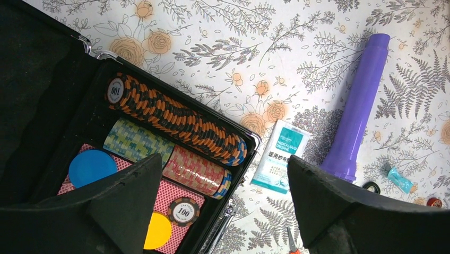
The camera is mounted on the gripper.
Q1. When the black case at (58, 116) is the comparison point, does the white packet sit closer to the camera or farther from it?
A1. farther

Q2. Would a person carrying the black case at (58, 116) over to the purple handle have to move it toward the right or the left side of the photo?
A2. right

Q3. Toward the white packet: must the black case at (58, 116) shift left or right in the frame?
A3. right

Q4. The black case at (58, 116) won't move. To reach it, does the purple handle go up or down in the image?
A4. up

